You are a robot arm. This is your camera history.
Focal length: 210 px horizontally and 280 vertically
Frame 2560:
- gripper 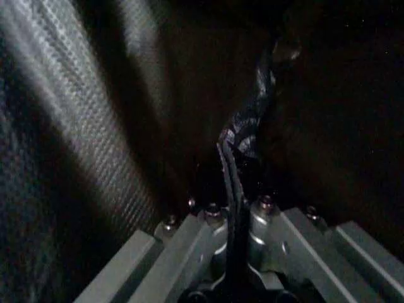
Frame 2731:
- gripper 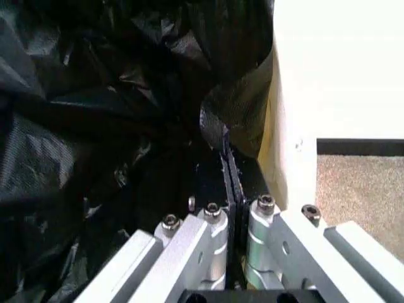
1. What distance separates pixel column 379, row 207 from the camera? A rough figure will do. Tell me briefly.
Close to 563 millimeters.
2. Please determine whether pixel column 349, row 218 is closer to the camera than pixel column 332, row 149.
yep
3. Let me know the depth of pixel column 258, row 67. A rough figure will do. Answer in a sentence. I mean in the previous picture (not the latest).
I'd estimate 158 millimeters.
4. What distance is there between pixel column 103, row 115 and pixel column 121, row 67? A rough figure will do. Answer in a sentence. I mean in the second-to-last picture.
The distance is about 27 millimeters.
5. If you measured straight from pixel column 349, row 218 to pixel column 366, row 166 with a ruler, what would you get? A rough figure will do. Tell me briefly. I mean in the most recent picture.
Best guess: 168 millimeters.
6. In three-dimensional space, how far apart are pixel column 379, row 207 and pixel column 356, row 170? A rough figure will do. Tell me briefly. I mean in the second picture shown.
About 98 millimeters, straight-line.
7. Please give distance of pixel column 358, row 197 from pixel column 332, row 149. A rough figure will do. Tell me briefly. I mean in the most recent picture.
approx 127 millimeters
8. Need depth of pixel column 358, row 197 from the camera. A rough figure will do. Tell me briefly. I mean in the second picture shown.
Maybe 583 millimeters.
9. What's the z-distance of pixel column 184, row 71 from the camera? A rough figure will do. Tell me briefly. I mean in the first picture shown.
Approximately 146 millimeters.
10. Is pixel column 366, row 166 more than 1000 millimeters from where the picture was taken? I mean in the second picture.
nope
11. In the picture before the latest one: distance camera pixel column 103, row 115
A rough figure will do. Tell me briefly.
Maybe 124 millimeters.
